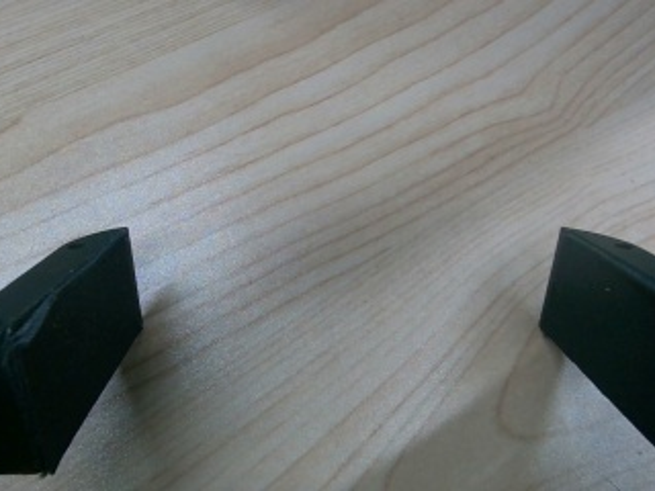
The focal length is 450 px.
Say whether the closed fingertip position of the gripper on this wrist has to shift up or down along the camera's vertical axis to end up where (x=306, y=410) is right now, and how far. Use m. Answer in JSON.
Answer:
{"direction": "down", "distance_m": 0.037}

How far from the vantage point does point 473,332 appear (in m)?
0.131

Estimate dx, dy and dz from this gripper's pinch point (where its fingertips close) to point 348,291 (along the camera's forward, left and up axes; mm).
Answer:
(20, -3, -6)

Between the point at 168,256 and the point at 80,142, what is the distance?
5.5 centimetres

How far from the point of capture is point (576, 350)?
94 mm

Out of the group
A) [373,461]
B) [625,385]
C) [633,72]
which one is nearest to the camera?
[625,385]

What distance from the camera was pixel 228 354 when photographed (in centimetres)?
12.4

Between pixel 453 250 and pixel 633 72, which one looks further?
pixel 633 72

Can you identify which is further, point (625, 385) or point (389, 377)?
point (389, 377)

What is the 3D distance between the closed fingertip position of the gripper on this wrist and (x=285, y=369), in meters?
0.033

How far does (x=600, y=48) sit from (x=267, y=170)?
14.9 cm

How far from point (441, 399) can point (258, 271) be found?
6.3 cm

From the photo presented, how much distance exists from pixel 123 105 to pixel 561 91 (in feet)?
0.541

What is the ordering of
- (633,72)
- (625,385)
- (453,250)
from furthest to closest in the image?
(633,72), (453,250), (625,385)

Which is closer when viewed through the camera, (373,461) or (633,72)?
(373,461)

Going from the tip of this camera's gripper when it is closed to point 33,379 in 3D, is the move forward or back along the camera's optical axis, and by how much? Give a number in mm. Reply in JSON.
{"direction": "back", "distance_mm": 52}

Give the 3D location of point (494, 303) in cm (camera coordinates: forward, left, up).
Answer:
(13.5, -5.0, -1.7)

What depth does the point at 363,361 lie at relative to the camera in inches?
4.95

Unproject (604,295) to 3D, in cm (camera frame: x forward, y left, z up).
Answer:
(8.8, -5.4, -1.0)

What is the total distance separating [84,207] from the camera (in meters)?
0.139

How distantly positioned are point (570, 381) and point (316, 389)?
0.063 metres

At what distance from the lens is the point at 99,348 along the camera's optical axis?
81 millimetres

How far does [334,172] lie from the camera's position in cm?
15.1

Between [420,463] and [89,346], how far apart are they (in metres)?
0.086

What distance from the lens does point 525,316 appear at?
133mm

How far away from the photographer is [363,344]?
128 millimetres

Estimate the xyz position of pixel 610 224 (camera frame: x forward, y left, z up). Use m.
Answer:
(0.150, -0.093, 0.007)
